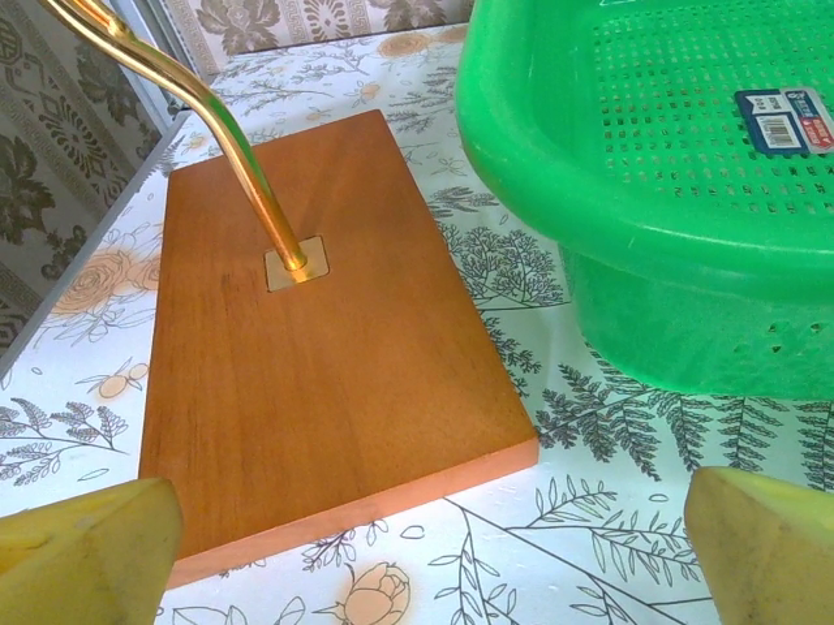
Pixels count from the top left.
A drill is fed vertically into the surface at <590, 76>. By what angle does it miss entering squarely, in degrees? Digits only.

12

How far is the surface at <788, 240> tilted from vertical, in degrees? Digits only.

74

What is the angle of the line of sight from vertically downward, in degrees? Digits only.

41

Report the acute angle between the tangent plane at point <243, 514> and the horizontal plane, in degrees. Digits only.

0

